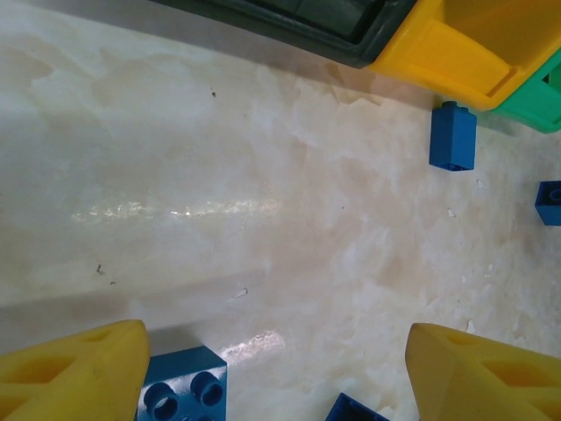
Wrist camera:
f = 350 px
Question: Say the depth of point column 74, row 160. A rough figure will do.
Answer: I'd estimate 4in.

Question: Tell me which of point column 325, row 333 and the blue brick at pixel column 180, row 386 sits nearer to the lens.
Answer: The blue brick at pixel column 180, row 386 is closest.

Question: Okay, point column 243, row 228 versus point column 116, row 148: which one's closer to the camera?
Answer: point column 116, row 148

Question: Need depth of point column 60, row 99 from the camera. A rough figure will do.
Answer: The depth is 4in.

